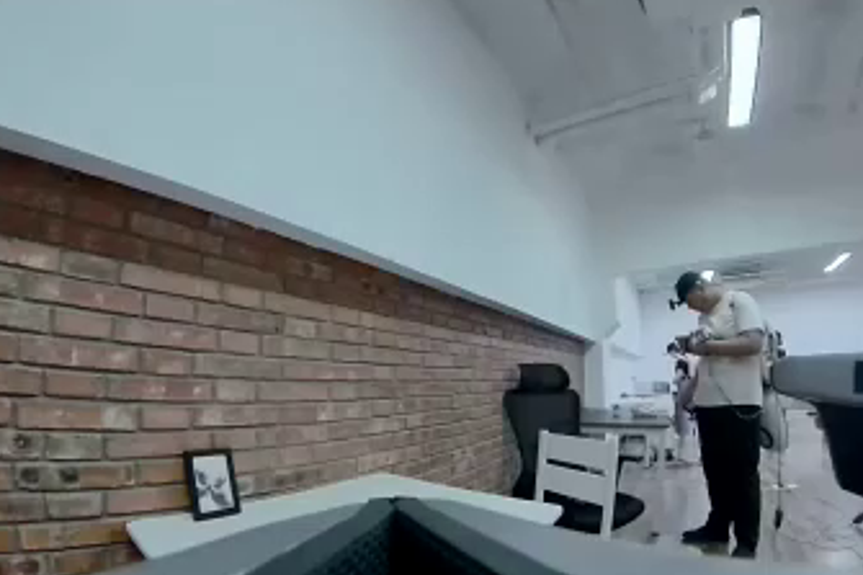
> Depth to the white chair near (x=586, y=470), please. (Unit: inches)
It's 64.5 inches away.
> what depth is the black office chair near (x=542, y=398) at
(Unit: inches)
78.9 inches or so.
